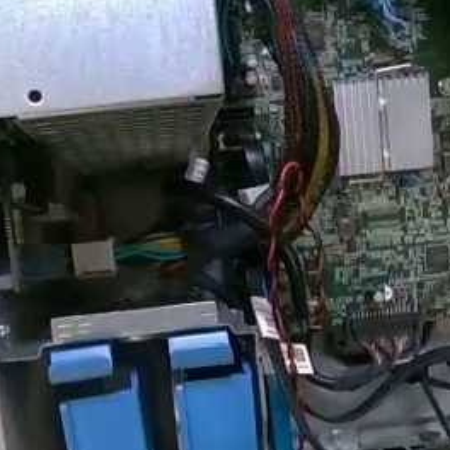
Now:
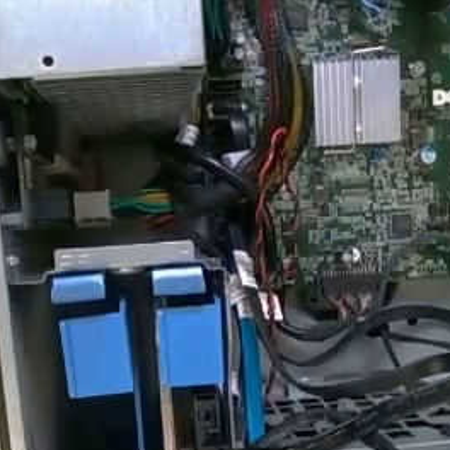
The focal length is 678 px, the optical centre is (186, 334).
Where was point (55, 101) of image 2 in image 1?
[46, 141]
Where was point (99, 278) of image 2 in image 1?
[106, 350]
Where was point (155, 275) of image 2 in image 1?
[173, 344]
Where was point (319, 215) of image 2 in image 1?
[346, 251]
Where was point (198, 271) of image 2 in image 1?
[223, 337]
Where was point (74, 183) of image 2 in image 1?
[72, 231]
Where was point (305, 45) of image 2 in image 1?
[323, 65]
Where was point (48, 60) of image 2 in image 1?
[35, 95]
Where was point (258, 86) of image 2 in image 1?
[272, 112]
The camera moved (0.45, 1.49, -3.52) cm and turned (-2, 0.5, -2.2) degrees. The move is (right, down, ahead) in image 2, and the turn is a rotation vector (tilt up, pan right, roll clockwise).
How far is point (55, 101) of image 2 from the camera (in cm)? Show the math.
Match in image 1: (46, 141)
Lens distortion: small
Corrected for the turn = (46, 141) rotated by (2, -0.5, 2.2) degrees = (46, 109)
Parallax in x = 46 - 55 = -9 px, too small to triangulate
Estimated depth ≈ 23.2 cm
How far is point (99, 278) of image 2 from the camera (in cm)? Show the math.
Match in image 1: (106, 350)
Lens distortion: small
Corrected for the turn = (106, 350) rotated by (2, -0.5, 2.2) degrees = (100, 323)
Parallax in y = 323 - 278 = 45 px
Pixels from centre = 323 - 334 = -11 px
Depth = (focal length * move down - pixels from centre * move ahead) / parallax = (678 * 1.49 - (-11) * (-3.52)) / 45 = (1010.22 - 38.72) / 45 = 971.5 / 45 = 21.6 cm
